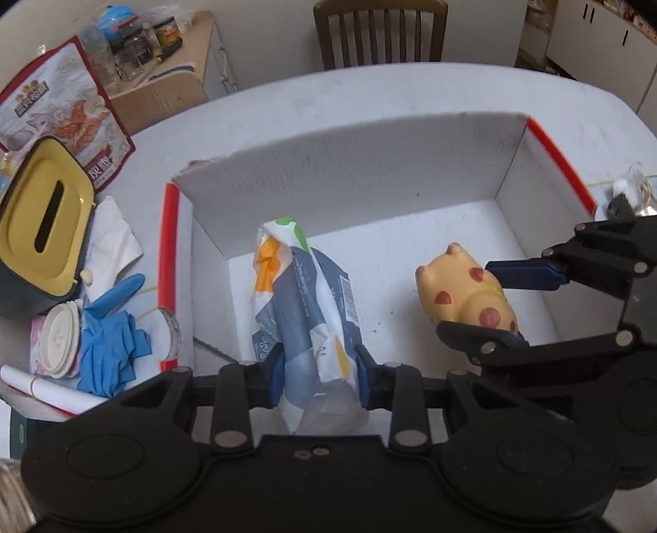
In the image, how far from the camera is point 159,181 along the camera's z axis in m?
0.336

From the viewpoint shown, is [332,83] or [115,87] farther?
[115,87]

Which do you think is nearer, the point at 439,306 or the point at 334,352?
the point at 334,352

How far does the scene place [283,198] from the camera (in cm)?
22.2

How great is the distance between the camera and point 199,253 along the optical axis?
0.203m

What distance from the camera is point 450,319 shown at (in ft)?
0.518

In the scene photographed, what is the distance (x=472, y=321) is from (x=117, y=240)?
1.166ft

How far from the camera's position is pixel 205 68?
1.443 feet

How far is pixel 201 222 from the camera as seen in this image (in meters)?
0.219

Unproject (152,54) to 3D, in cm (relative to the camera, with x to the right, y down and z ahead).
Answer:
(-42.6, -56.7, 51.9)

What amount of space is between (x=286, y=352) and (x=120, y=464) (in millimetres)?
93

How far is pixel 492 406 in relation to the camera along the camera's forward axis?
0.246 feet

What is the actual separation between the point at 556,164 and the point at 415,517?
0.771 feet

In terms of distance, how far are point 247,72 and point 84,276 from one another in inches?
37.36

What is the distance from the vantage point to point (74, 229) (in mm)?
280

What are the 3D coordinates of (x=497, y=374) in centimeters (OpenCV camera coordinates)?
(7.1, 3.8, 10.6)

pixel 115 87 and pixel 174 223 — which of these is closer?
pixel 174 223

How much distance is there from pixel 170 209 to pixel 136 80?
1.906ft

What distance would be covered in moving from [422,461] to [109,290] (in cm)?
30.2

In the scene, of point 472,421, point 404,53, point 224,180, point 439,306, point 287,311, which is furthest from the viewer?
point 404,53

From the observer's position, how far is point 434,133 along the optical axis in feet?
0.622

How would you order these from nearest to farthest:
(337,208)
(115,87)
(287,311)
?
(287,311)
(337,208)
(115,87)

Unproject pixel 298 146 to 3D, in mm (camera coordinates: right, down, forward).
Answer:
(-16, -86, 184)
